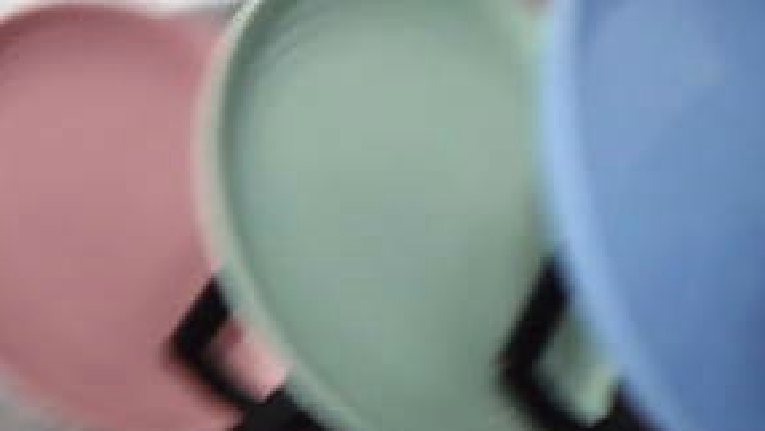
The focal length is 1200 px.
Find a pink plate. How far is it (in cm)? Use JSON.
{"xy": [49, 210], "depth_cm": 52.5}
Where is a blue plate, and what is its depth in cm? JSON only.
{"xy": [728, 116], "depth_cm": 39.0}
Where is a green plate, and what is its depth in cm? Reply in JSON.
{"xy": [365, 135], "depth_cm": 43.8}
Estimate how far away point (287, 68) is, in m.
0.414
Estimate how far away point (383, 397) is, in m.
0.407
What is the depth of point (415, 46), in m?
0.456
